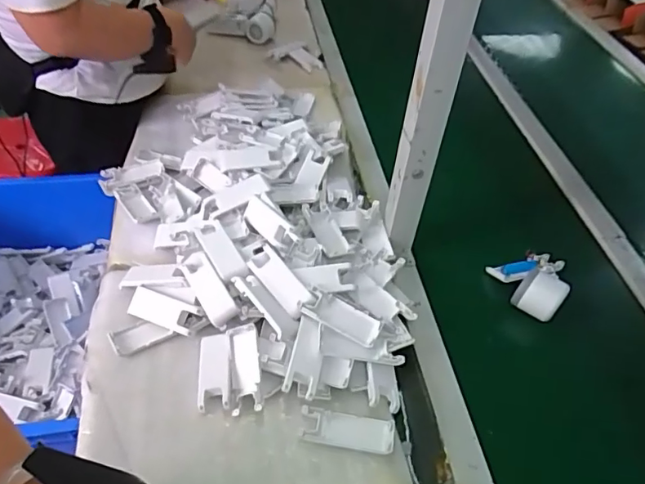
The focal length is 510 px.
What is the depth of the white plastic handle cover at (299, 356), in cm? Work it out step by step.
Endpoints: (317, 319), (299, 394)
Actual size ≈ 9.3 cm
Apparent size = √((317 - 299)² + (394 - 319)²) = 77 px
Depth = focal length × actual size / apparent size = 510 × 9.3 / 77 = 61.6 cm
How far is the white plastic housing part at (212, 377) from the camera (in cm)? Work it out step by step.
Endpoints: (205, 336), (205, 410)
Actual size ≈ 9.0 cm
Apparent size = 410 - 336 = 74 px
Depth = focal length × actual size / apparent size = 510 × 9.0 / 74 = 62.0 cm
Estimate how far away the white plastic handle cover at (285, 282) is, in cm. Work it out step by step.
Endpoints: (254, 255), (303, 310)
Actual size ≈ 9.3 cm
Apparent size = √((303 - 254)² + (310 - 255)²) = 74 px
Depth = focal length × actual size / apparent size = 510 × 9.3 / 74 = 64.1 cm
